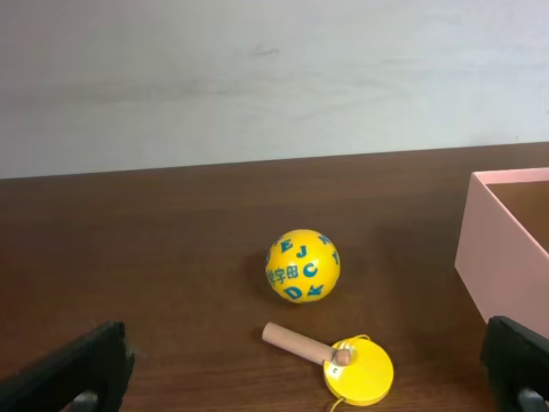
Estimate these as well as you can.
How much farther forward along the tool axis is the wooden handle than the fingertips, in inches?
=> approximately 5.0 inches
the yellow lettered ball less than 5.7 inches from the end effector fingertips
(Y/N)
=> N
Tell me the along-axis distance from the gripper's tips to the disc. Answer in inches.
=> approximately 4.2 inches
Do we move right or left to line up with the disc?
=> right
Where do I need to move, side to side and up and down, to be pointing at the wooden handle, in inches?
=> 0.2 inches right / 5.7 inches down
